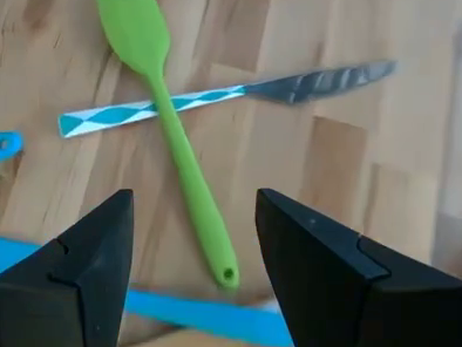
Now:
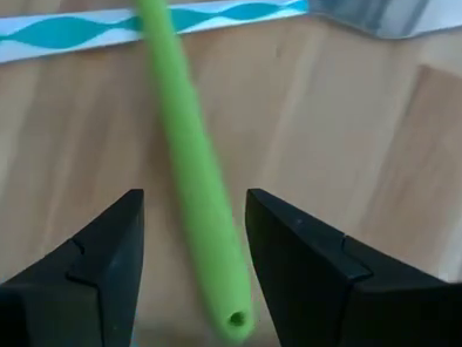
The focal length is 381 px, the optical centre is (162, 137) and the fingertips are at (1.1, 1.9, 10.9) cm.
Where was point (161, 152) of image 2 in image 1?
[173, 179]
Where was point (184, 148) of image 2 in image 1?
[186, 174]
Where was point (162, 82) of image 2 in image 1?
[170, 138]
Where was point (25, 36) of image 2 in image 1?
[95, 119]
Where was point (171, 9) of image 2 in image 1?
[172, 99]
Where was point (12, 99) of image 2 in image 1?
[87, 154]
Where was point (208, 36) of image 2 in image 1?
[193, 111]
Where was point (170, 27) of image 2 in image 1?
[172, 107]
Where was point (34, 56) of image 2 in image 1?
[99, 129]
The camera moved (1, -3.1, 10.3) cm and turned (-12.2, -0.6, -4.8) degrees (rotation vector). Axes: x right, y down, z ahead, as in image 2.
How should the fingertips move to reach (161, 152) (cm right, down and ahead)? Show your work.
Same point in image 1: (173, 179)
Lens distortion: small
Corrected for the turn = (173, 179) rotated by (12.2, 0.6, 4.8) degrees = (177, 99)
Disparity in y = 99 - 152 = -53 px
Pixels from centre = 99 - 137 = -38 px
Depth = (focal length * move down - pixels from centre * move ahead) / disparity = (381 * (-3.1) - (-38) * 10.3) / (-53) = (-1181.1 - (-391.4)) / (-53) = -789.7 / (-53) = 14.9 cm
Right of the camera = (x - centre x) * depth / focal length = (161 - 162) * 14.9 / 381 = 0.0 cm
Down from the camera = (y - centre y) * depth / focal length = (152 - 137) * 14.9 / 381 = 0.6 cm
From the fingertips = (right, down, depth) - fingertips = (0.0, 0.6, 14.9) - (1.1, 1.9, 10.9) = (-1.1, -1.3, 4.0) cm
Between the fingers? no
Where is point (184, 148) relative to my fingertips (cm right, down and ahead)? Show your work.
Same point in image 1: (186, 174)
Lens distortion: small
Corrected for the turn = (186, 174) rotated by (12.2, 0.6, 4.8) degrees = (190, 95)
Disparity in y = 95 - 148 = -53 px
Pixels from centre = 95 - 137 = -42 px
Depth = (focal length * move down - pixels from centre * move ahead) / disparity = (381 * (-3.1) - (-42) * 10.3) / (-53) = (-1181.1 - (-432.6)) / (-53) = -748.5 / (-53) = 14.1 cm
Right of the camera = (x - centre x) * depth / focal length = (184 - 162) * 14.1 / 381 = 0.8 cm
Down from the camera = (y - centre y) * depth / focal length = (148 - 137) * 14.1 / 381 = 0.4 cm
From the fingertips = (right, down, depth) - fingertips = (0.8, 0.4, 14.1) - (1.1, 1.9, 10.9) = (-0.3, -1.5, 3.2) cm
Between the fingers? no
